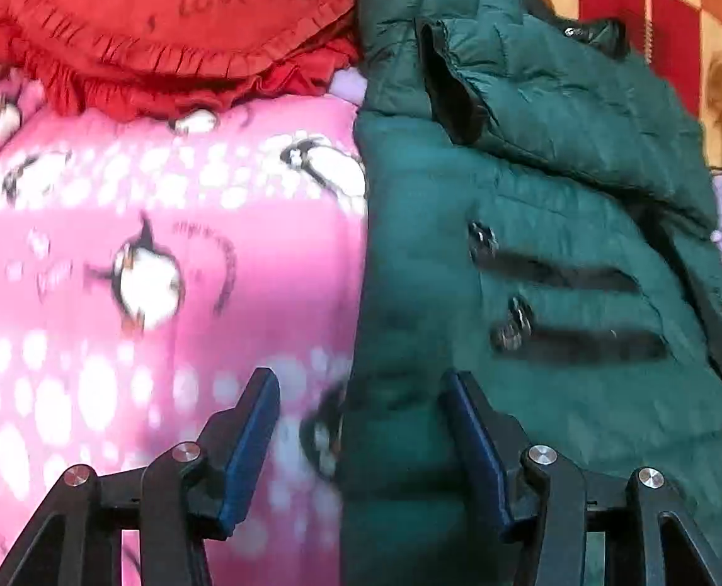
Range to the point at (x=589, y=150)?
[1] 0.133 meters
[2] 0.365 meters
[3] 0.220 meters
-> [3] 0.220 meters
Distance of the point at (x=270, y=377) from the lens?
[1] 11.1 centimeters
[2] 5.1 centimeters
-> [1] 11.1 centimeters
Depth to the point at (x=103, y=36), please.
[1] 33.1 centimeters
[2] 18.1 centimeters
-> [2] 18.1 centimeters
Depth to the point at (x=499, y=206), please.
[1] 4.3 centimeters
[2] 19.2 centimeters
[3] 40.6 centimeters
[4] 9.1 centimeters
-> [2] 19.2 centimeters
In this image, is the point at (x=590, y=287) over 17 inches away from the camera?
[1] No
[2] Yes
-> [1] No
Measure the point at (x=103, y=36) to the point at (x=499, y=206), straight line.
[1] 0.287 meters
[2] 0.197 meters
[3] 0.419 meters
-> [1] 0.287 meters
